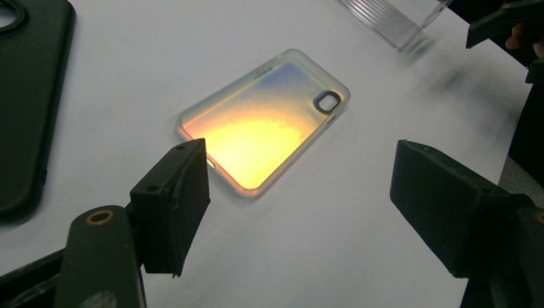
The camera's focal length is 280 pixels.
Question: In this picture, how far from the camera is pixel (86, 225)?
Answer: 6.4 centimetres

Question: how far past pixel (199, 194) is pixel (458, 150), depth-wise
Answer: 18.9 centimetres

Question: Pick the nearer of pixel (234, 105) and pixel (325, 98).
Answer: Pixel (234, 105)

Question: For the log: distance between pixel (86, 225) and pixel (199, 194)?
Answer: 3.5 centimetres

